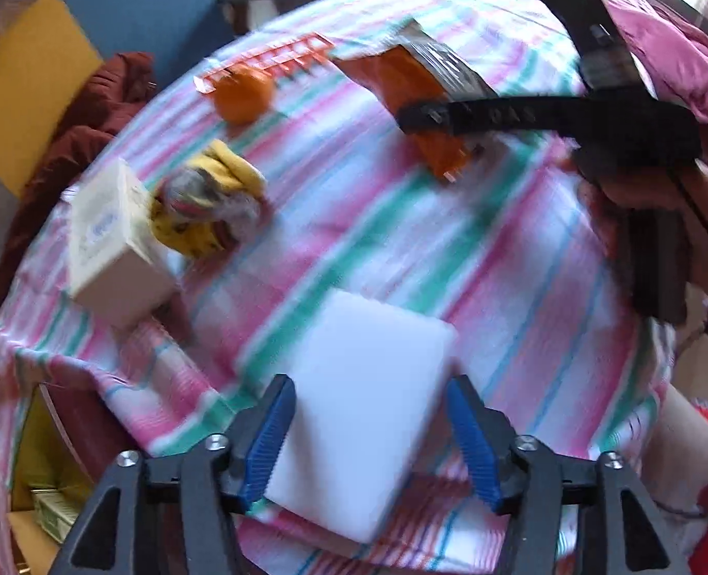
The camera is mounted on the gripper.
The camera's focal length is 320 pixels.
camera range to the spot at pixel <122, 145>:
9.9 inches
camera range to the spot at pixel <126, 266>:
5.2 inches
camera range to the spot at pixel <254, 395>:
5.8 inches
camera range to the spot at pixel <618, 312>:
5.5 inches
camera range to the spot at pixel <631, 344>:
5.2 inches
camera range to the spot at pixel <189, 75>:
11.4 inches
